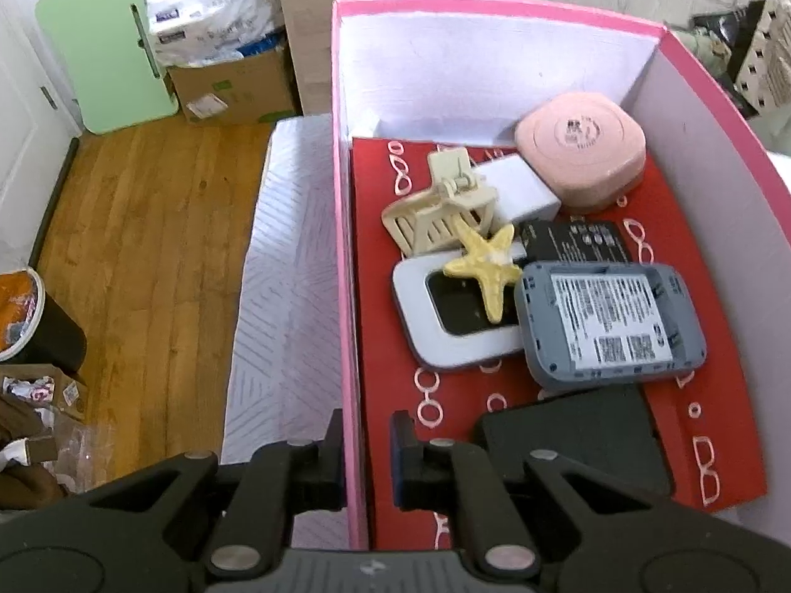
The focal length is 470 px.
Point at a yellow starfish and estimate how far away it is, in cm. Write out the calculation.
Location: (486, 261)
Edge pixels: (449, 262), (520, 277)
Apparent span = sqrt((520 - 449)^2 + (277 - 262)^2) = 73 px
Physical span ≈ 3.4 cm
Distance = focal length * physical span / apparent span = 470 * 3.4 / 73 = 21.9 cm
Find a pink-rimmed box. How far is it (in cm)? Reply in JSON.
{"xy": [419, 66], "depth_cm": 24.2}
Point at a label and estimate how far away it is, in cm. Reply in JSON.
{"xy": [611, 318], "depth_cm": 19.7}
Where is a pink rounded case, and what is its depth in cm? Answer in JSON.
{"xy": [580, 143], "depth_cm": 23.5}
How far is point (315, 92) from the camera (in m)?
1.10
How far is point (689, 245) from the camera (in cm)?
21.7
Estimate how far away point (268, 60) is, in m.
1.09
